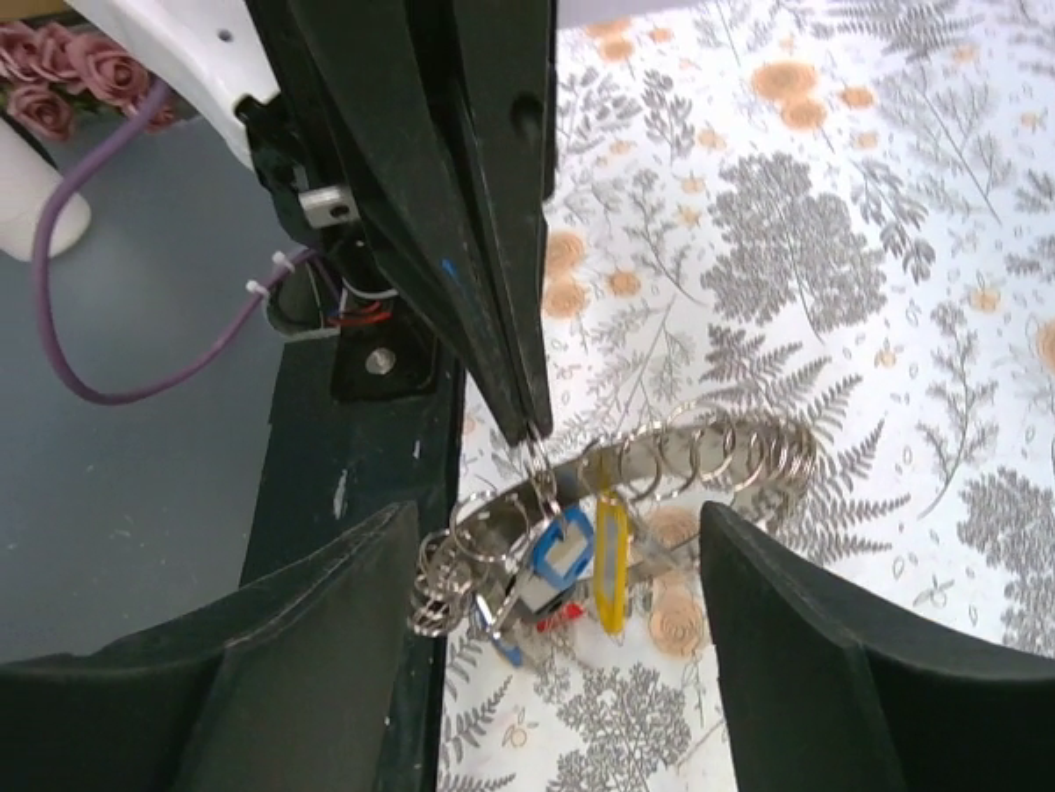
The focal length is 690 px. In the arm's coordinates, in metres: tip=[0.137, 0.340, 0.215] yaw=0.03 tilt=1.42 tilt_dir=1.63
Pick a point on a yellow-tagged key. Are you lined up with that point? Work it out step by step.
Yellow-tagged key: at (610, 554)
Going straight down, the gripper lands at: (643, 692)
Offset right in the picture ≈ 0.005 m, ignoring height (the point only appears left of the landing spot because of the viewpoint)
Offset up in the picture ≈ 0.010 m
Picture right, in the arm's axes = (cos(yaw), sin(yaw)) = (cos(0.03), sin(0.03)) = (1.000, 0.030)
Picture up, in the arm's axes = (-sin(yaw), cos(yaw)) = (-0.030, 1.000)
Move = offset right · picture right + offset up · picture up = 0.005 · (1.000, 0.030) + 0.010 · (-0.030, 1.000) = (0.005, 0.010) m
Goal = tip + move = (0.137, 0.340) + (0.005, 0.010) = (0.142, 0.350) m
Distance to move = √(0.005² + 0.010²) = 0.011 m
Lined up (within 0.02 m)? 0.011 < 0.02, so yes
